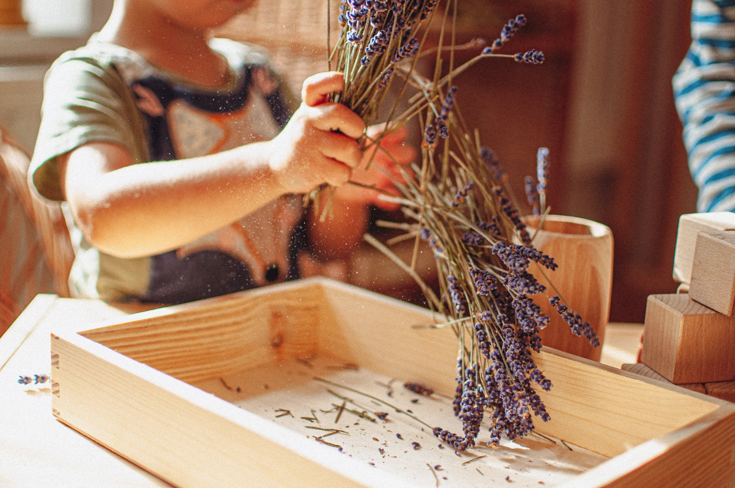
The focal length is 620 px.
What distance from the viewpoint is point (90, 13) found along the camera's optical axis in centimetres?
139

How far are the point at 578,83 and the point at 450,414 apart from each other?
2.58 metres

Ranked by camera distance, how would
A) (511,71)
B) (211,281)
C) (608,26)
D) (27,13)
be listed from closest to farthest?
(211,281) < (27,13) < (511,71) < (608,26)

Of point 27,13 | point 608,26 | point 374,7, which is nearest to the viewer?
point 374,7

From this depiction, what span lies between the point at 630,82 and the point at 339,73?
2314mm

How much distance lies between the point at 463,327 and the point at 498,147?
143 centimetres

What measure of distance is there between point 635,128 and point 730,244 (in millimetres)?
2229

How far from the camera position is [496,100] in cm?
191

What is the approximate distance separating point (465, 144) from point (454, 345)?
7.8 inches

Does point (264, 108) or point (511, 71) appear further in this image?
point (511, 71)

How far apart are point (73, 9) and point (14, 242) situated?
0.70m

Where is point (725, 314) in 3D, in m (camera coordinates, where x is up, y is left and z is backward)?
(-0.06, -0.29, -0.50)

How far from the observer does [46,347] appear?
678 millimetres

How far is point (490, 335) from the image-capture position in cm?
52

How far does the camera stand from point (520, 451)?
1.71ft

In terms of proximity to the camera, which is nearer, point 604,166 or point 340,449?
point 340,449

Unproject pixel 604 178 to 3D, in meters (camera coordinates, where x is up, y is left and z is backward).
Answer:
(0.33, -1.19, -3.12)

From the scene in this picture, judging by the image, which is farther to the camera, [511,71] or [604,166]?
[604,166]

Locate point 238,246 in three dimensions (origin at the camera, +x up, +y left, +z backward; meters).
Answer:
(0.00, 0.15, -0.73)

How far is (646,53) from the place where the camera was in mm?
2480

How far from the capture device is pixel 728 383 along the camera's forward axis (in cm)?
52

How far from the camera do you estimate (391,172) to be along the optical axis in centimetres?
68

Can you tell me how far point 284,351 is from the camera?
705mm
